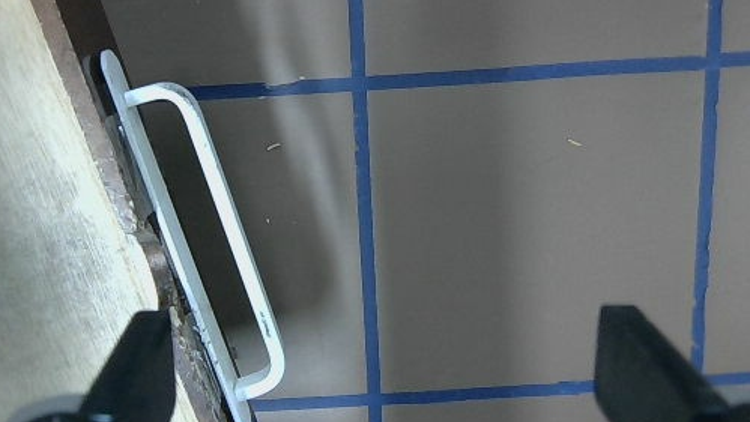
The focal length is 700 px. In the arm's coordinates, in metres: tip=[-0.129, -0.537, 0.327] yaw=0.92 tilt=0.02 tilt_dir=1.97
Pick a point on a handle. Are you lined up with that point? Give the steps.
Handle: pixel (229, 221)
Where the gripper would land: (355, 120)
Gap right in the picture ≈ -0.064 m
Gap up in the picture ≈ -0.027 m
Picture right, in the arm's axes = (cos(yaw), sin(yaw)) = (cos(0.92), sin(0.92)) = (0.606, 0.796)
Picture up, in the arm's axes = (-sin(yaw), cos(yaw)) = (-0.796, 0.606)
Move = gap right × picture right + gap up × picture up = -0.064 × (0.606, 0.796) + (-0.027) × (-0.796, 0.606) = (-0.017, -0.067) m
Target = tip + move = (-0.129, -0.537) + (-0.017, -0.067) = (-0.146, -0.604) m
Length of the move = √((-0.017)² + (-0.067)²) = 0.069 m
Lined up (within 0.02 m)? 0.069 ≥ 0.02, so no
